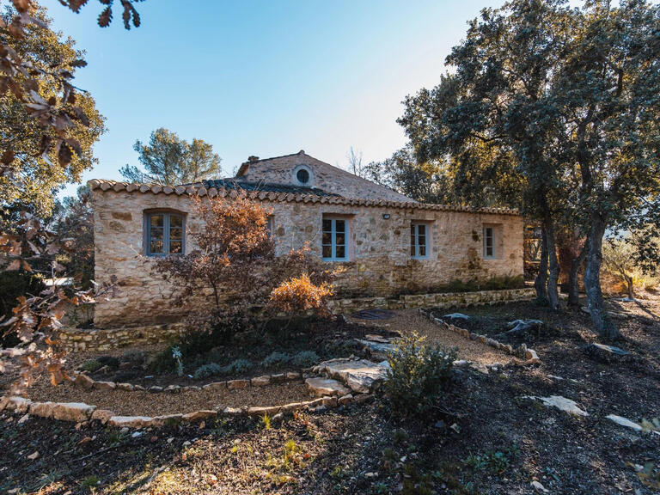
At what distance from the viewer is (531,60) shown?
7289mm

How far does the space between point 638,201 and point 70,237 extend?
8.79 m

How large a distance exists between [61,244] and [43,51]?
12.9 meters

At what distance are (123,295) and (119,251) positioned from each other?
0.89 metres

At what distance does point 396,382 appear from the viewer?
308 cm

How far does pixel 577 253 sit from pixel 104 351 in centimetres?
1407

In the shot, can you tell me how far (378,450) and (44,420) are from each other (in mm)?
3755

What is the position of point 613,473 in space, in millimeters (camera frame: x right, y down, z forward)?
(2245, 1795, 2482)

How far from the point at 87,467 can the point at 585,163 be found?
9.18 meters

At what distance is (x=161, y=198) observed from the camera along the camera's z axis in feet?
21.7

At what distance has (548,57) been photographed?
731cm

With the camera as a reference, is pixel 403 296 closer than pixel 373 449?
No

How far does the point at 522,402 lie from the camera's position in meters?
3.48

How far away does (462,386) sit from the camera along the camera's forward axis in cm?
362

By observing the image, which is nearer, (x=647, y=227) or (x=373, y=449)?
(x=373, y=449)

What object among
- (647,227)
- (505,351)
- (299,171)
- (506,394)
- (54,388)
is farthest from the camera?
(299,171)

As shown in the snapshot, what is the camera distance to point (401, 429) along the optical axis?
2855mm

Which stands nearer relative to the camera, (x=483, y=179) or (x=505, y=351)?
(x=505, y=351)

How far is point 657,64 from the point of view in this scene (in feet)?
18.9

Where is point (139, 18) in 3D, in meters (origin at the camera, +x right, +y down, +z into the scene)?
(-0.86, -1.04, 1.42)

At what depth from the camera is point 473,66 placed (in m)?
7.97

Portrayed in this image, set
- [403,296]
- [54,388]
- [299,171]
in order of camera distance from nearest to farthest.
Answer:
[54,388] < [403,296] < [299,171]

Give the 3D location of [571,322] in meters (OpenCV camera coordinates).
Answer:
(5.70, 1.78, 7.40)
